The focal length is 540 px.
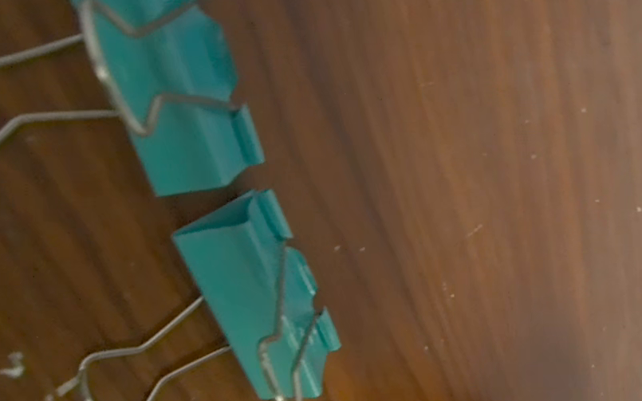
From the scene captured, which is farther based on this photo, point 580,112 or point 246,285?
point 580,112

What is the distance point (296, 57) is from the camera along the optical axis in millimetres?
173

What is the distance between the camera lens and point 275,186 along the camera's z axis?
6.73 inches

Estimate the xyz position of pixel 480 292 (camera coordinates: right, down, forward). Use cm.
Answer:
(6.9, 3.7, 22.5)

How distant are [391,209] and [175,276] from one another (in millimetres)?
73

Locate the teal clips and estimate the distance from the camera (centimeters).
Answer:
(159, 56), 14.1 centimeters

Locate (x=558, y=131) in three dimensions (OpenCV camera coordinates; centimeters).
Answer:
(11.6, -3.3, 25.0)

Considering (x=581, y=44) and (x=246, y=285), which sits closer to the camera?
(x=246, y=285)

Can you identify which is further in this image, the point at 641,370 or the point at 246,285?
the point at 641,370

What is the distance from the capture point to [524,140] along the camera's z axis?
23.6cm

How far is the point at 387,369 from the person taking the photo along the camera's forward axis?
0.196 metres

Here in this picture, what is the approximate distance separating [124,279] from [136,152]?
0.094ft

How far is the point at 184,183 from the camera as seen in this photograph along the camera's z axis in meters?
0.145

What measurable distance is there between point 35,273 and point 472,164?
0.476 feet

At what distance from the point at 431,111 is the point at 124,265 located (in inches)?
4.36

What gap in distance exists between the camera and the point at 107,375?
0.149 meters

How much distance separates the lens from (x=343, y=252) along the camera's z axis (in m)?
0.184

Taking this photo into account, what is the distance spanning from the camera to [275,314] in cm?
15.2
